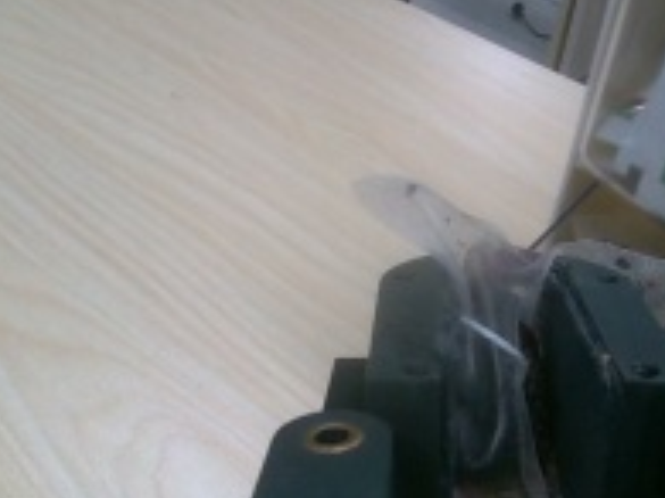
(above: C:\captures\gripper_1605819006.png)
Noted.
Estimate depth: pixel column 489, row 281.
0.106 metres
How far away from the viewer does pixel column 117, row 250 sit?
0.322 metres
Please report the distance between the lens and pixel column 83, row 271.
0.312 metres
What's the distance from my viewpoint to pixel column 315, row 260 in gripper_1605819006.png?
0.321 metres
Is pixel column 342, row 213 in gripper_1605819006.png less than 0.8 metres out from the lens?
yes
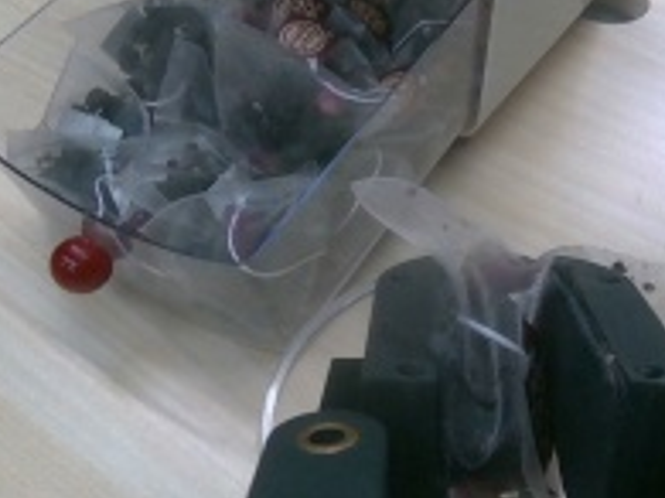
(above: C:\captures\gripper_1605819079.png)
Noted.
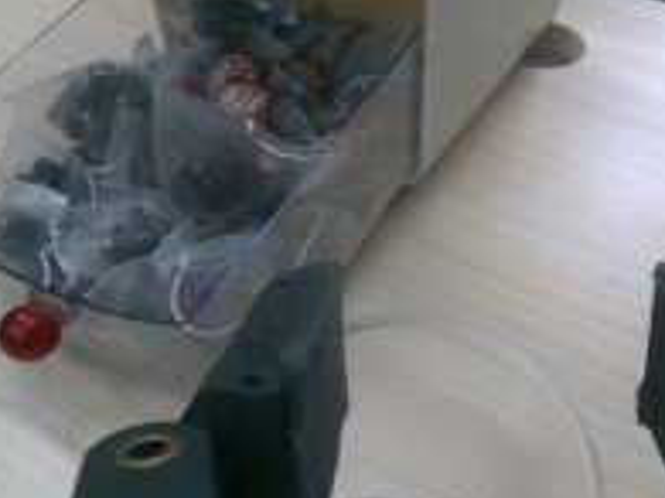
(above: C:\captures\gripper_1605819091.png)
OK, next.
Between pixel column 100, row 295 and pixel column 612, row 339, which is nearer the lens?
pixel column 100, row 295
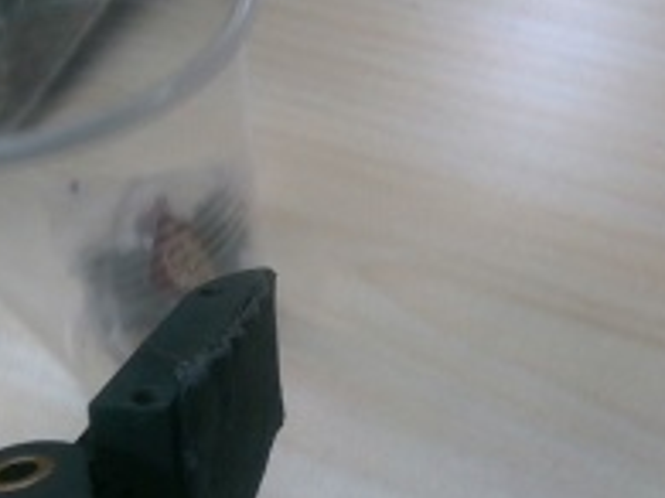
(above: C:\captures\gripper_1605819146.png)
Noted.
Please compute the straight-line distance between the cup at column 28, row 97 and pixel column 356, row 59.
0.101 metres
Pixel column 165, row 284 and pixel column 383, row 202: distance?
0.076 metres
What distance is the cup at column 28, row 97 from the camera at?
0.228 metres
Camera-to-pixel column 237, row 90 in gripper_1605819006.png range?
0.422 metres
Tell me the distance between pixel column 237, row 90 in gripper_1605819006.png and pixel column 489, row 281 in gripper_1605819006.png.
0.338 metres
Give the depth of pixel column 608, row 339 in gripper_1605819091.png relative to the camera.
0.257 metres
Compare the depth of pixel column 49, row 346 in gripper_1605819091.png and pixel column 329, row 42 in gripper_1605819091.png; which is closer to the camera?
pixel column 49, row 346 in gripper_1605819091.png
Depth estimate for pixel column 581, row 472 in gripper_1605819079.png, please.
0.081 metres
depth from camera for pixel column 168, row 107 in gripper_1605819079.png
0.266 metres
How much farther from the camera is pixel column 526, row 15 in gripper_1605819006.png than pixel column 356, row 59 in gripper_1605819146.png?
1.699 metres
